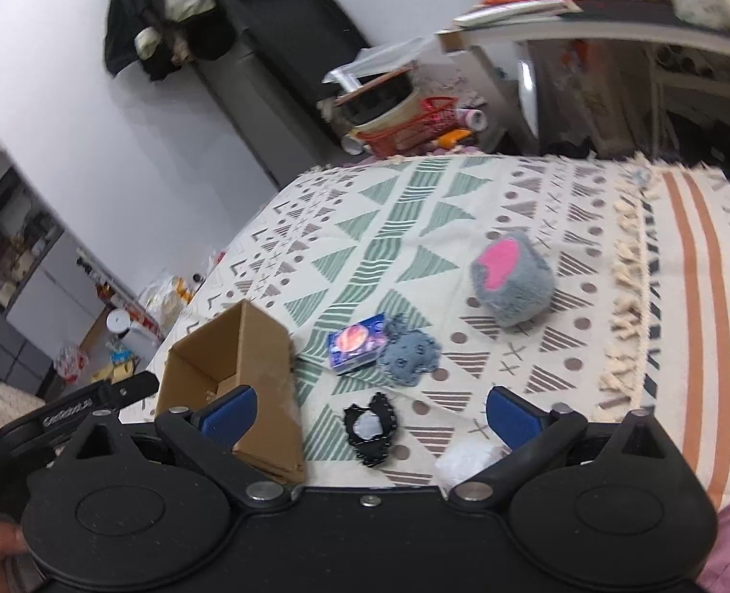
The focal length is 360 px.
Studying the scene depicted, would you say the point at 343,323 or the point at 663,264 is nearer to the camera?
the point at 663,264

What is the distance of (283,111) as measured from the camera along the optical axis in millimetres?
785

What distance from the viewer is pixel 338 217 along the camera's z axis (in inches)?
23.76

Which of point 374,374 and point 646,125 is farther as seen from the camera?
point 646,125

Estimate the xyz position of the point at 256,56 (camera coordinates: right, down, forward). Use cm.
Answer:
(-27.3, -60.4, 72.1)

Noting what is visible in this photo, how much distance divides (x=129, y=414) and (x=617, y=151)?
115.4cm

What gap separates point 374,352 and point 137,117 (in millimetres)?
1532

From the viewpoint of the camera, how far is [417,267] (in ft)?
1.449

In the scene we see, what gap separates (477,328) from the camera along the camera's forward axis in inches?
13.81

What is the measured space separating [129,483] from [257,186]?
1.861 m

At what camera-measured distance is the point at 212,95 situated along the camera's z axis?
1.416 m

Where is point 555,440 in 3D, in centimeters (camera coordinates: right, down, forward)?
(4.5, 3.4, 7.0)

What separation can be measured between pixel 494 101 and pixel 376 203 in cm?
29.4

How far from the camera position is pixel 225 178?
158.6 centimetres

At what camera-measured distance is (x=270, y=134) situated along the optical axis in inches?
58.85

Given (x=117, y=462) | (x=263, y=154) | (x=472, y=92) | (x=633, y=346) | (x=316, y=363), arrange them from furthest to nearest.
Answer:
(x=263, y=154) → (x=472, y=92) → (x=316, y=363) → (x=633, y=346) → (x=117, y=462)

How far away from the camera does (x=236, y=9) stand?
0.602m

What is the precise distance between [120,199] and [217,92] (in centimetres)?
67.7

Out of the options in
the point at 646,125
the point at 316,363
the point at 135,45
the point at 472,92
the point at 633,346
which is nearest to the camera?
the point at 633,346

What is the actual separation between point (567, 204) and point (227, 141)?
63.92 inches

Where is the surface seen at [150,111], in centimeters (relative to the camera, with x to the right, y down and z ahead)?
(-94.6, -81.4, 120.8)

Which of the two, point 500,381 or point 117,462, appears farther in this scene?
point 500,381

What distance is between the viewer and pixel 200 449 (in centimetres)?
6.8
